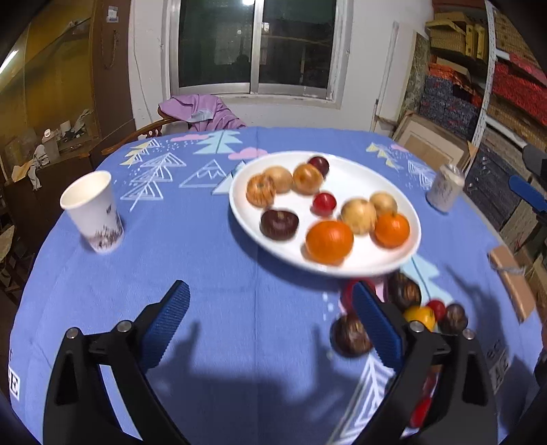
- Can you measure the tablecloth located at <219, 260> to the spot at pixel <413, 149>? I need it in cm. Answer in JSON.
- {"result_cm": 147.8}
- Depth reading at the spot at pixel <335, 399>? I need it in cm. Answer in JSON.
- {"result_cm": 11.8}
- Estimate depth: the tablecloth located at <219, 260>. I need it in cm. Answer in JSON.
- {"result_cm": 21.5}
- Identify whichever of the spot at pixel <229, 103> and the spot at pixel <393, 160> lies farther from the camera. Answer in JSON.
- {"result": "spot at pixel <229, 103>"}
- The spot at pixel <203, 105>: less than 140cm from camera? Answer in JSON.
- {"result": true}
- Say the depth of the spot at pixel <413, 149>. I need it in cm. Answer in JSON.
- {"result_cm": 112.0}
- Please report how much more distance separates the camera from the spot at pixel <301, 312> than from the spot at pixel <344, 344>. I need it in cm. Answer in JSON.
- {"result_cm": 3.6}
